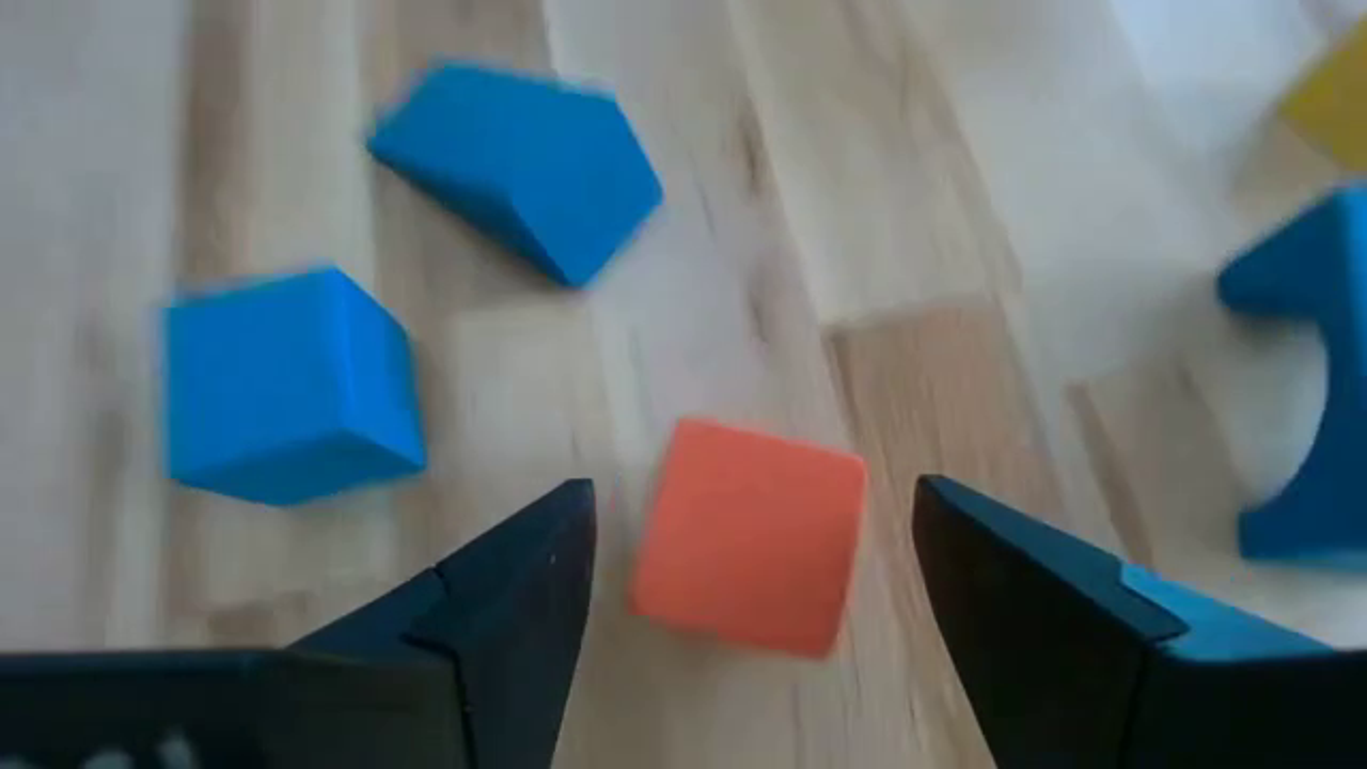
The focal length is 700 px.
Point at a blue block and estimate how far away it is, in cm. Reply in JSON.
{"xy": [515, 146], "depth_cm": 13.2}
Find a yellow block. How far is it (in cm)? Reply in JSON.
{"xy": [1327, 99], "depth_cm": 14.6}
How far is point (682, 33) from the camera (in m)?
0.17
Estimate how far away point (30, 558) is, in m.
0.13
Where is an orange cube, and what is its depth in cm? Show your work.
Position in the image: (752, 537)
Opposite edges: (728, 639), (774, 439)
Size in pixels = √((774 - 728)² + (639 - 439)²) = 205 px
True size ≈ 2.9 cm
Depth = focal length · true size / size in pixels = 700 · 2.9 / 205 = 9.9 cm
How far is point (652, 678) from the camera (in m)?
0.12
